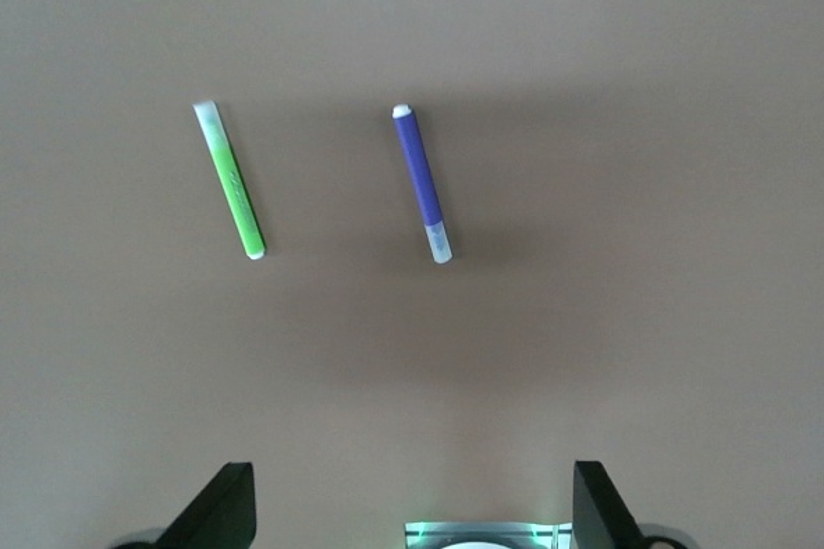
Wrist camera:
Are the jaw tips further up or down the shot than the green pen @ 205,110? In the shot, the jaw tips appear further down.
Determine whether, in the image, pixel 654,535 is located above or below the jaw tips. In the image, pixel 654,535 is below the jaw tips.
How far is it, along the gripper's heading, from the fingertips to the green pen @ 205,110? Around 10.2 inches to go.
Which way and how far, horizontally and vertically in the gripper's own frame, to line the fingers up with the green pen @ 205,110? Move the gripper 7.0 inches to the left and 6.3 inches up.
